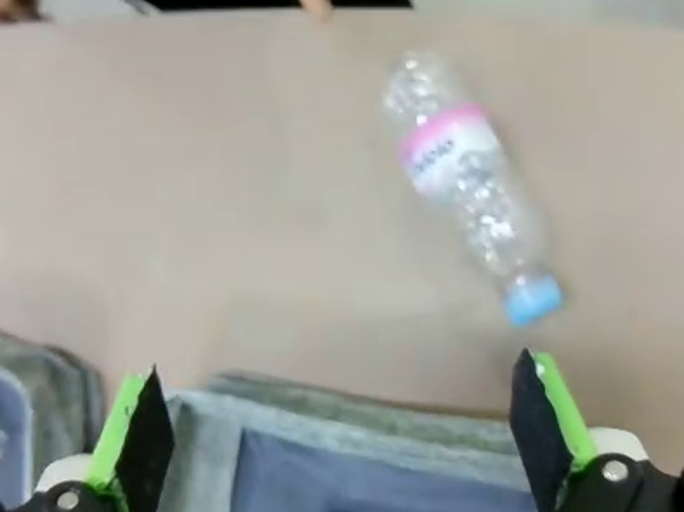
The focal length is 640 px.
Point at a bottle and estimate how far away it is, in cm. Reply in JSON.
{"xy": [455, 164], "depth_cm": 34.9}
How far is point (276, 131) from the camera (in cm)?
44.2
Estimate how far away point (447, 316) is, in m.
0.382
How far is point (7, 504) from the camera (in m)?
0.475
